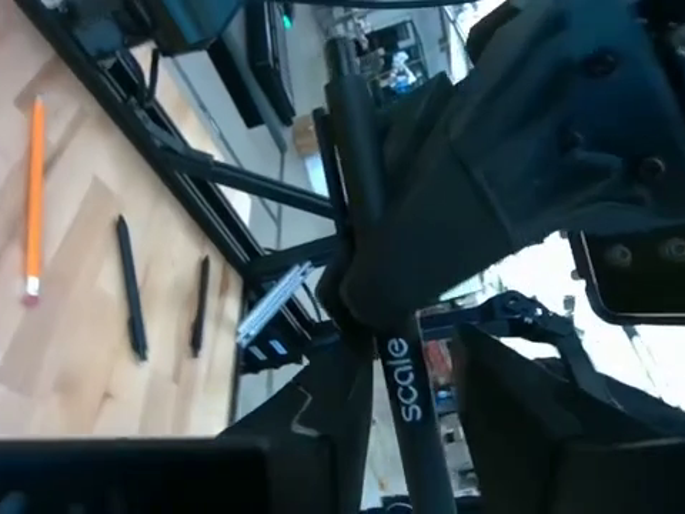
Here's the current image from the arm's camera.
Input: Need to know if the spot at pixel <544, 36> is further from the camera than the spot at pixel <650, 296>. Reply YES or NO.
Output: NO
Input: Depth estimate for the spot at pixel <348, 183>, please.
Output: 3.8 inches
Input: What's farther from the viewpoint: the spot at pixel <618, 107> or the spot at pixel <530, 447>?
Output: the spot at pixel <618, 107>
